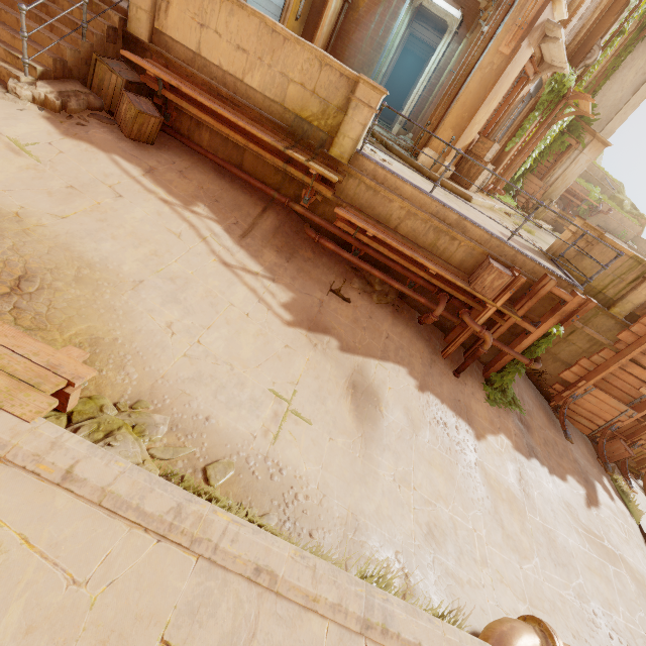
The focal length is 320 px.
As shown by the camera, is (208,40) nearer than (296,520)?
No

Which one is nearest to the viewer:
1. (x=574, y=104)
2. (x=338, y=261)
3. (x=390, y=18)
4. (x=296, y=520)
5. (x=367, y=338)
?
(x=296, y=520)

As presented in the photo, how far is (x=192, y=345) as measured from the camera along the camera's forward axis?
465 cm

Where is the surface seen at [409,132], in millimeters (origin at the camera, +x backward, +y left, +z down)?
(-12727, -3400, -7497)

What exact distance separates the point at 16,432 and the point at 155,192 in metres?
4.92

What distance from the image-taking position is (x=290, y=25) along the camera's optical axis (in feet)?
37.8

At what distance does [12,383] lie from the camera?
266cm

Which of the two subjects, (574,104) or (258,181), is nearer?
(258,181)

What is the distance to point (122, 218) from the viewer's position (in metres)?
5.21

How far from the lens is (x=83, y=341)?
12.2 ft

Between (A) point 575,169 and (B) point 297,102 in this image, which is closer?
(B) point 297,102

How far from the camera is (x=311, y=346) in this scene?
20.0ft

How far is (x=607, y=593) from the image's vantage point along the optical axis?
20.7 ft

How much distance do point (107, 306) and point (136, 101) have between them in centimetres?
466

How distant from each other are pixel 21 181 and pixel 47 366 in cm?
353

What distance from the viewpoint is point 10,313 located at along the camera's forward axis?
11.2 feet

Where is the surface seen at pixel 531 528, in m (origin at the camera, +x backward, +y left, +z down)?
(-6.45, -4.16, 4.10)

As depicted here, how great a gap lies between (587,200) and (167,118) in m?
27.9

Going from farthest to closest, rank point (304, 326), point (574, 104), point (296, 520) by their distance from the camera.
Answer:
point (574, 104)
point (304, 326)
point (296, 520)

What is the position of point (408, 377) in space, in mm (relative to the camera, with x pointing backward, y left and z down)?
(-7109, -1877, 1189)

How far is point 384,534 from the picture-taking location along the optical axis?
14.5 ft

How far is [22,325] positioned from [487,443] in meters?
8.31

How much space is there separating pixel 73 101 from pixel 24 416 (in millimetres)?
6247
